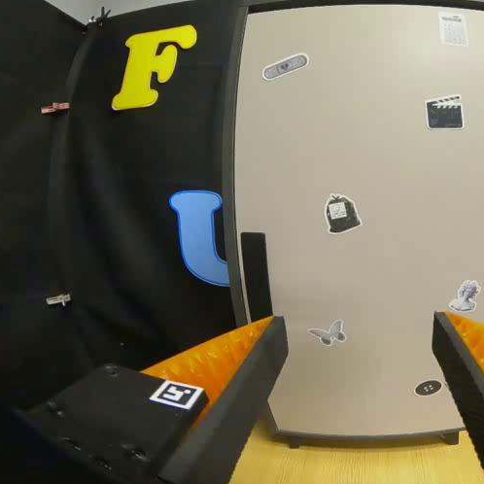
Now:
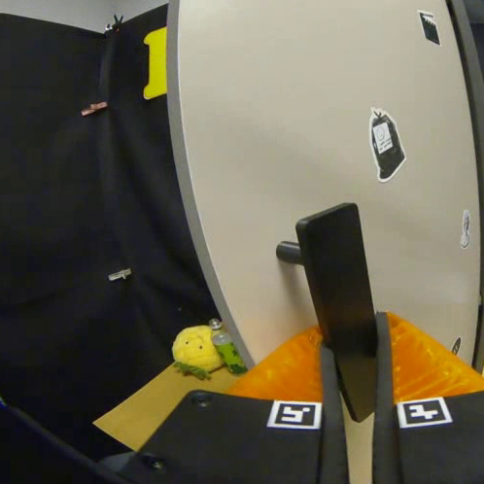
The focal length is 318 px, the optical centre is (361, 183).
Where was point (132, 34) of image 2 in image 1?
[115, 33]
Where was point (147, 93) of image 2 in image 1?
[116, 104]
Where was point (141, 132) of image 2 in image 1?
[100, 147]
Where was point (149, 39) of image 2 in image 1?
[131, 42]
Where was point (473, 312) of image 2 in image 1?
hidden
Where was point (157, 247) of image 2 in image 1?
[104, 276]
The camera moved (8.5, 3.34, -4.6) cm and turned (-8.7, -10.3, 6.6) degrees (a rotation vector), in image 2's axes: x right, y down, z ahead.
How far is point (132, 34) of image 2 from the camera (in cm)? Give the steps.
Match in image 1: (115, 33)
Lens distortion: too large to triangulate
Depth ≈ 79.7 cm
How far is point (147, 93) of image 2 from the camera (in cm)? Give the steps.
Match in image 1: (116, 104)
Lens distortion: too large to triangulate
Depth ≈ 82.5 cm
